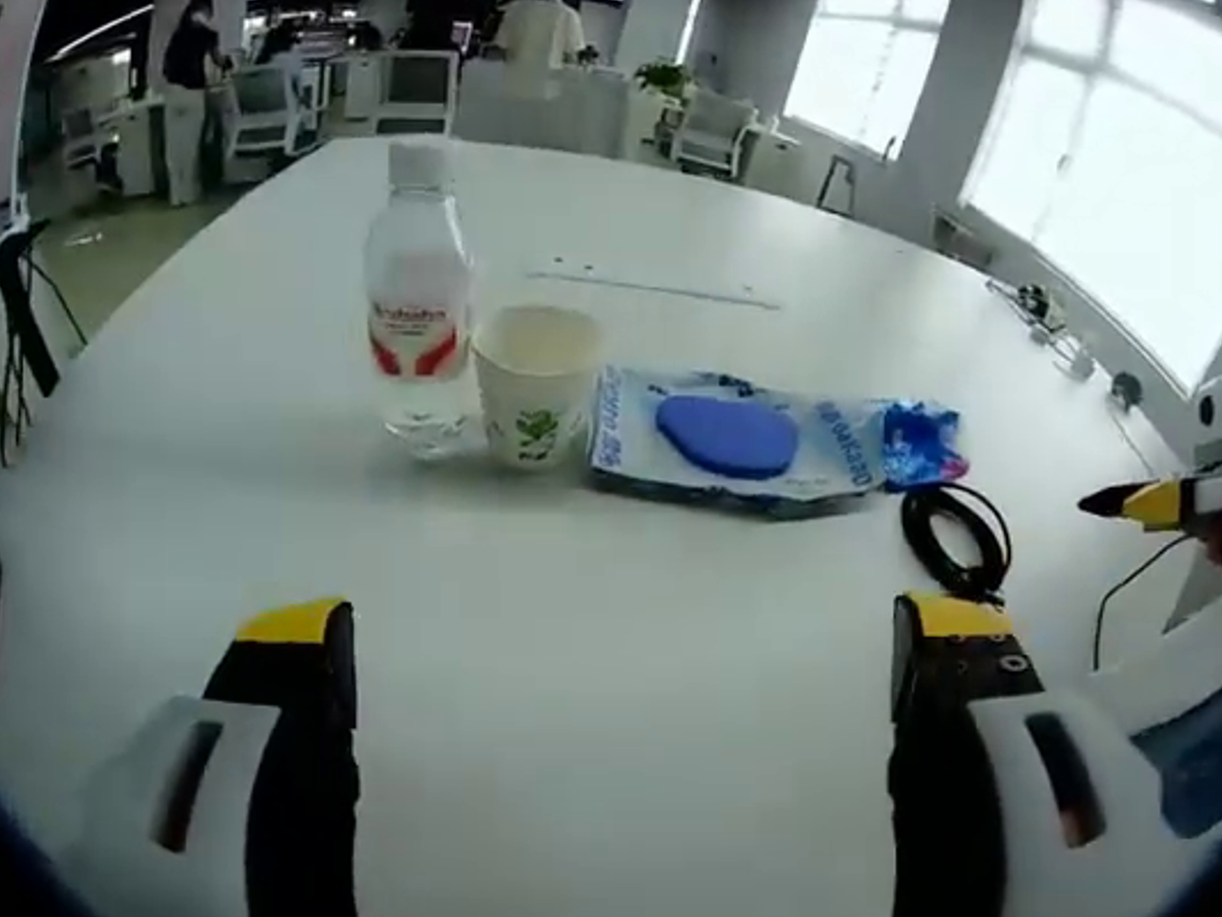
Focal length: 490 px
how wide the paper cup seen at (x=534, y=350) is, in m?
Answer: 0.058
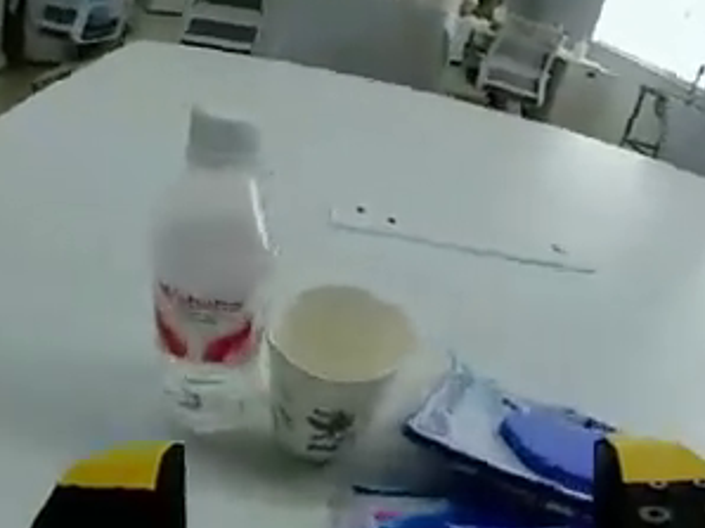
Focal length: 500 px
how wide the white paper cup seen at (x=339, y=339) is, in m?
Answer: 0.059
